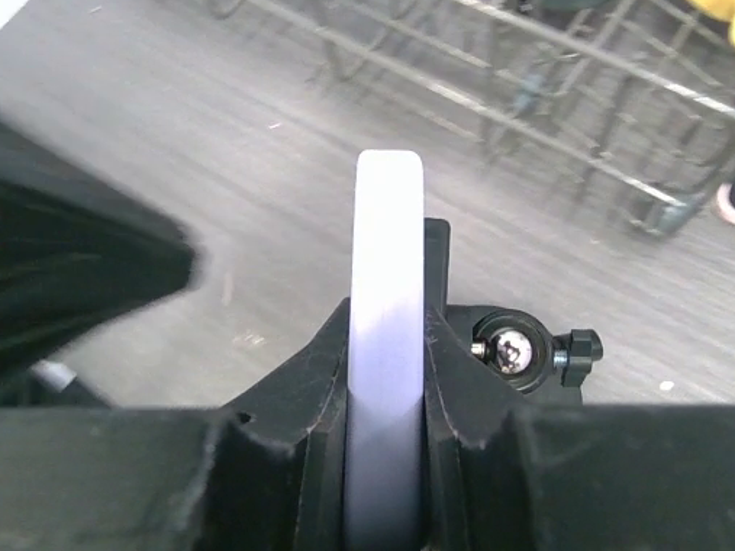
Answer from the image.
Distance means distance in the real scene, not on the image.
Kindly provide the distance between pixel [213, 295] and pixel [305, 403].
From pixel [213, 295] to pixel [305, 403] it is 31.2 centimeters.

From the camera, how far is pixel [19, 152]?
The depth of pixel [19, 152] is 11.7 centimeters.

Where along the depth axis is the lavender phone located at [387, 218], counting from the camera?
The camera is separated from the lavender phone located at [387, 218] by 9.8 centimeters.

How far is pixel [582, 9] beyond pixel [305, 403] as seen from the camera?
Behind pixel [305, 403], at a greater camera distance, sits pixel [582, 9], by 27.9 centimeters.

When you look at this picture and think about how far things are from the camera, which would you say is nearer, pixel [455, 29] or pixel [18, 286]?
Depth-wise, of pixel [455, 29] and pixel [18, 286], the nearer is pixel [18, 286].

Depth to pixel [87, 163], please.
The distance from the camera to pixel [87, 163] is 43.0 centimeters.

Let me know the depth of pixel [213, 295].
The distance between the lens and pixel [213, 295] is 38.2 centimeters.

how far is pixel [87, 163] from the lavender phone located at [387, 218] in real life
Pixel [87, 163] lies at a distance from the lavender phone located at [387, 218] of about 40.0 centimeters.

